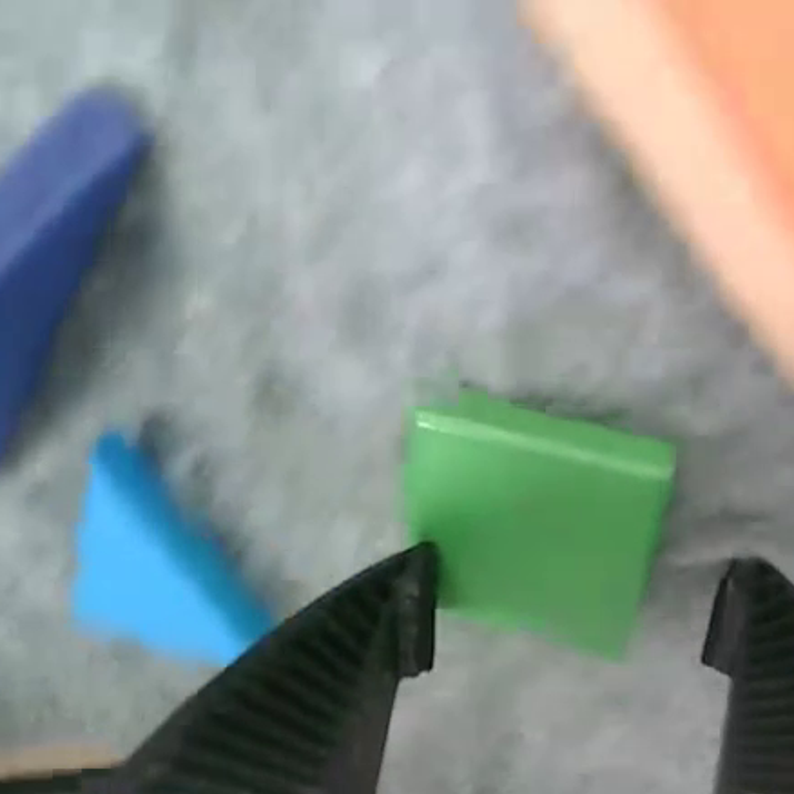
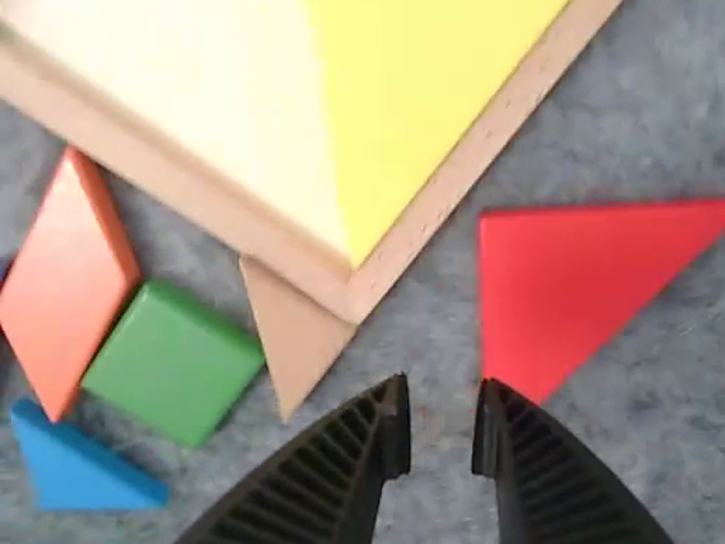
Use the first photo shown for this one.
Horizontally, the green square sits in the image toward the right.
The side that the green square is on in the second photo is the left.
